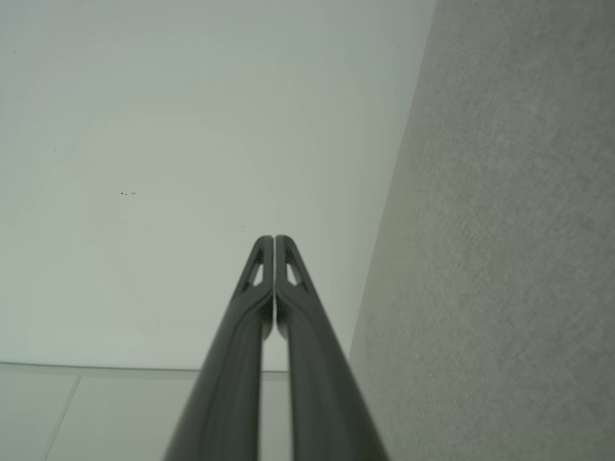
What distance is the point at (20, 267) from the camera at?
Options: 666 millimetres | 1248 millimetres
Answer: 666 millimetres
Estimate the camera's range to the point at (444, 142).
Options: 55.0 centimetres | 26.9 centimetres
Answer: 26.9 centimetres
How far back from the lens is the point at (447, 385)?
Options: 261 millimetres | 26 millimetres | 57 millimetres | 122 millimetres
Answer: 261 millimetres
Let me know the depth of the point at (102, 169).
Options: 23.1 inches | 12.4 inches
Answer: 23.1 inches
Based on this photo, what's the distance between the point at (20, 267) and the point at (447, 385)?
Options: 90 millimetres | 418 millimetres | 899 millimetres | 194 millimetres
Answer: 899 millimetres
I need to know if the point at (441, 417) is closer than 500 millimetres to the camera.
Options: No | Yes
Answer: Yes
